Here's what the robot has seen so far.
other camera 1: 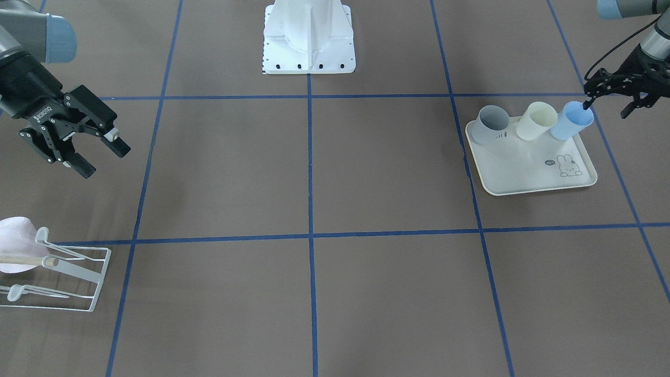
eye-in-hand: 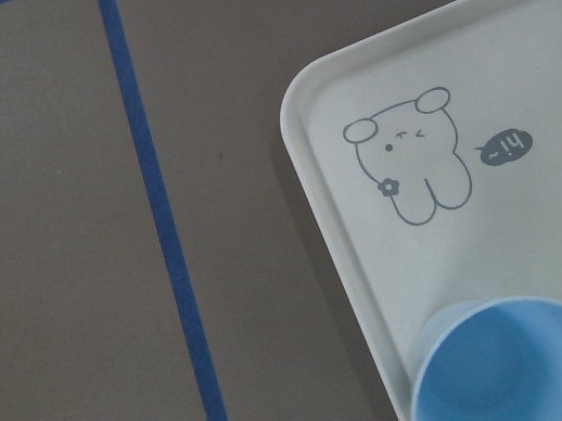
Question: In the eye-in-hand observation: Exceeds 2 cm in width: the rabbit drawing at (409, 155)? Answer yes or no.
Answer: Yes

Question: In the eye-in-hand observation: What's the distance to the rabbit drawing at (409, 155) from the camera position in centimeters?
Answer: 26.2 cm

